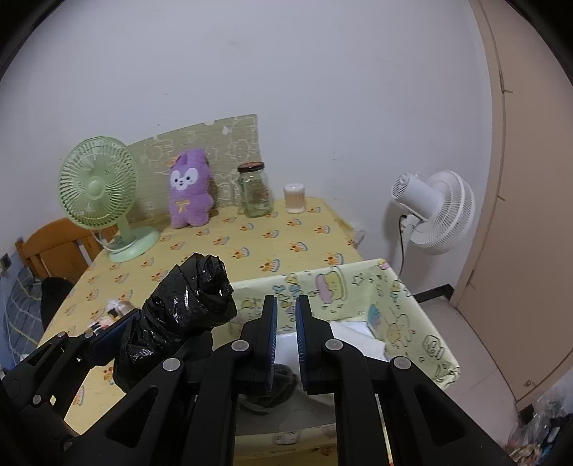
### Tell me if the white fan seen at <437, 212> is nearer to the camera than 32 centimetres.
no

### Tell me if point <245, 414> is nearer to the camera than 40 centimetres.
yes

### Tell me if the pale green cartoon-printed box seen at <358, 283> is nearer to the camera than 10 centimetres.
no

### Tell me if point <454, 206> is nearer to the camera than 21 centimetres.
no

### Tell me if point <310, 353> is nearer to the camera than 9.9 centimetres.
yes

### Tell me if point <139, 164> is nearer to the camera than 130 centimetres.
yes

